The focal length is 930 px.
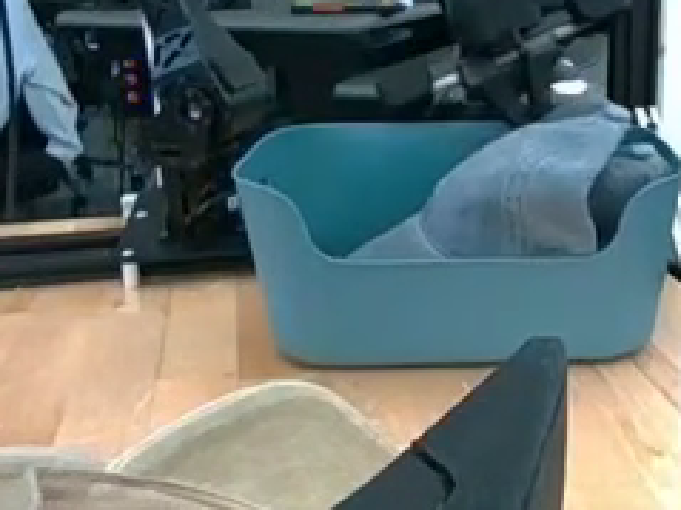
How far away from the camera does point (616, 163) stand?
1.661 ft

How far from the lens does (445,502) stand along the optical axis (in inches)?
2.62

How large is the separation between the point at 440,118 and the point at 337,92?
57.2cm

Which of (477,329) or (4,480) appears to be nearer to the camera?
(4,480)

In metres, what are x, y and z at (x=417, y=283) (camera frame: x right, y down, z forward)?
(0.046, 0.016, 0.529)

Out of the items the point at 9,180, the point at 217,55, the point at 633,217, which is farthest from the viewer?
the point at 9,180

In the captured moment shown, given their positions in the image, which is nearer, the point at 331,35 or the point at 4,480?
the point at 4,480

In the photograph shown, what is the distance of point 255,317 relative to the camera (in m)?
0.673

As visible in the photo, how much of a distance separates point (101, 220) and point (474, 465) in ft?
2.721

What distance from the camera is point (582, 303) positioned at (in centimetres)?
51.7

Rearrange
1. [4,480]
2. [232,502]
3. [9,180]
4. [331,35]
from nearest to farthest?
1. [232,502]
2. [4,480]
3. [331,35]
4. [9,180]

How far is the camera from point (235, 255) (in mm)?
760

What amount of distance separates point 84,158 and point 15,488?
3.101 metres

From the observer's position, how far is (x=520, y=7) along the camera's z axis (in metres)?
0.601

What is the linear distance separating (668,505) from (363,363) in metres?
0.213

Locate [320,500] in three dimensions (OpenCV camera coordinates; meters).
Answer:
(-0.006, 0.107, 0.416)

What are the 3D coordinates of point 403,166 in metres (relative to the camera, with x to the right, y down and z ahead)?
(0.048, -0.065, 0.681)

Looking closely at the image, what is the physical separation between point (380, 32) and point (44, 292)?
2.195 feet

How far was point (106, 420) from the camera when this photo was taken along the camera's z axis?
547 mm

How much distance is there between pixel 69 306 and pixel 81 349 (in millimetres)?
78

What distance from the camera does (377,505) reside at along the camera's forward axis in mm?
68

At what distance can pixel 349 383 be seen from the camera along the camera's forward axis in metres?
0.559

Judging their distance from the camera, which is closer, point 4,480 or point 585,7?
point 4,480
